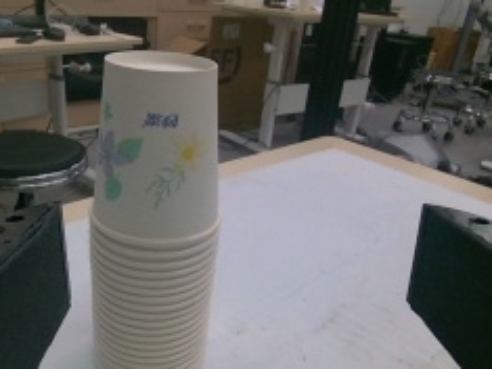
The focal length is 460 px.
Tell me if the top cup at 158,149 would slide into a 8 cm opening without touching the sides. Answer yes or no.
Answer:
yes
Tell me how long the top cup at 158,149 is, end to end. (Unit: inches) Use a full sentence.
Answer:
A ruler laid along the top cup at 158,149 would read about 3.6 in.
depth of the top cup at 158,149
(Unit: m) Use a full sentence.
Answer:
The z-distance from the camera to the top cup at 158,149 is 0.204 m.
